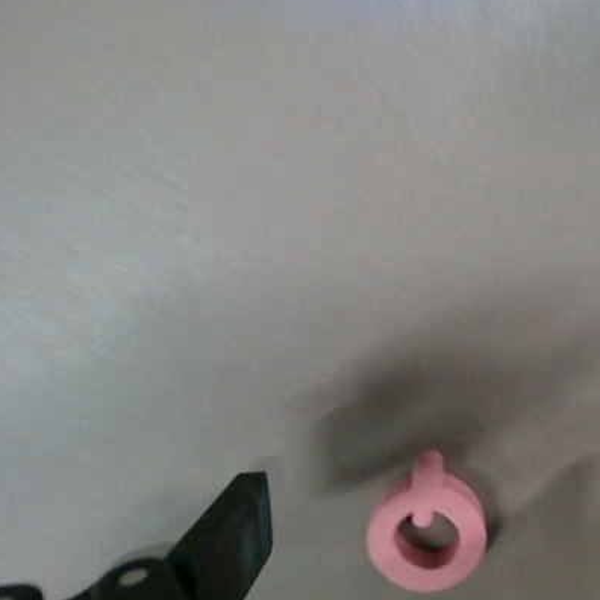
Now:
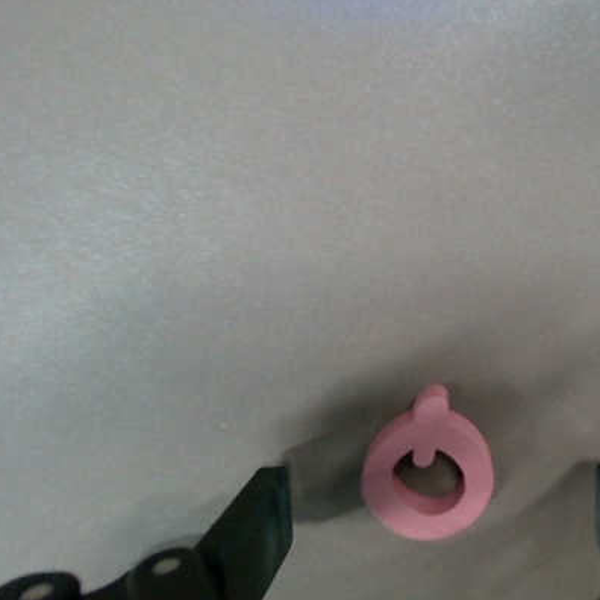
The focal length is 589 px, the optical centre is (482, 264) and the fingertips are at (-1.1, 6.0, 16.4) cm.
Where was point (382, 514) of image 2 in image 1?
[385, 569]
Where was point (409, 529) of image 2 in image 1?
[411, 582]
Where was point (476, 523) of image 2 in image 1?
[474, 573]
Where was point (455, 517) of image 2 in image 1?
[453, 570]
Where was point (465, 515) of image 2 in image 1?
[463, 568]
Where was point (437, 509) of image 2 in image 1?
[436, 563]
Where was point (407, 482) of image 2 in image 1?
[408, 536]
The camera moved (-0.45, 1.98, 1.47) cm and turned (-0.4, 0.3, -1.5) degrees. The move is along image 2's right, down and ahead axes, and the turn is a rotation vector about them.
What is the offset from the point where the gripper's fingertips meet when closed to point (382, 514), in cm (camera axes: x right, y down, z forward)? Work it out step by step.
Same point in image 1: (385, 569)
Lens distortion: small
Without the rotation = (385, 569) rotated by (0.4, -0.3, 1.5) degrees = (374, 561)
Shift in y = 561 - 514 = 47 px
Pixels from centre = 561 - 264 = 297 px
Depth = (focal length · move down - pixels from centre · move ahead) / shift = (589 · 1.98 - 297 · 1.47) / 47 = (1166.22 - 436.59) / 47 = 729.63 / 47 = 15.5 cm
Right of the camera = (x - centre x) · depth / focal length = (382 - 482) · 15.5 / 589 = -2.6 cm
Down from the camera = (y - centre y) · depth / focal length = (514 - 264) · 15.5 / 589 = 6.6 cm
Offset = (right, down, depth) - fingertips = (-2.6, 6.6, 15.5) - (-1.1, 6.0, 16.4) = (-1.5, 0.6, -0.9) cm
Between the fingers? yes
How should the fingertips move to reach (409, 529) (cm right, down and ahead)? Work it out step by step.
Same point in image 1: (411, 582)
Lens distortion: small
Without the rotation = (411, 582) rotated by (0.4, -0.3, 1.5) degrees = (400, 575)
Shift in y = 575 - 529 = 46 px
Pixels from centre = 575 - 264 = 311 px
Depth = (focal length · move down - pixels from centre · move ahead) / shift = (589 · 1.98 - 311 · 1.47) / 46 = (1166.22 - 457.17) / 46 = 709.05 / 46 = 15.4 cm
Right of the camera = (x - centre x) · depth / focal length = (409 - 482) · 15.4 / 589 = -1.9 cm
Down from the camera = (y - centre y) · depth / focal length = (529 - 264) · 15.4 / 589 = 6.9 cm
Offset = (right, down, depth) - fingertips = (-1.9, 6.9, 15.4) - (-1.1, 6.0, 16.4) = (-0.8, 0.9, -1.0) cm
Between the fingers? yes
